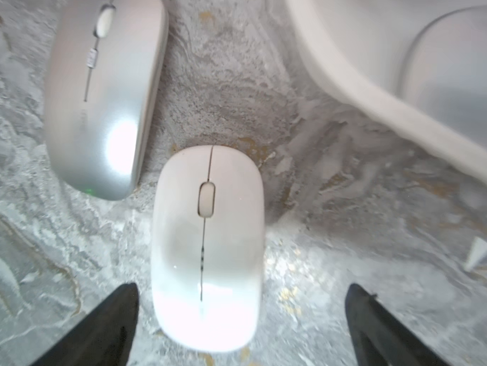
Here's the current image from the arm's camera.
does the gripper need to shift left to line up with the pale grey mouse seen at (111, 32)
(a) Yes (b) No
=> (a)
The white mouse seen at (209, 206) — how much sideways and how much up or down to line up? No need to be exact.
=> left by 2 cm, then up by 2 cm
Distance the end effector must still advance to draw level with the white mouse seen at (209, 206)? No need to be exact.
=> 3 cm
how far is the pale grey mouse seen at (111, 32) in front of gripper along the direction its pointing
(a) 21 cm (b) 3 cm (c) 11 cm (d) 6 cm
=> (d)
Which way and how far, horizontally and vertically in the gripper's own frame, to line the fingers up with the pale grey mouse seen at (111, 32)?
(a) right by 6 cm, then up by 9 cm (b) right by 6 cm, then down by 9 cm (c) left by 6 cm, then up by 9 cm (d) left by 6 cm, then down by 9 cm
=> (c)
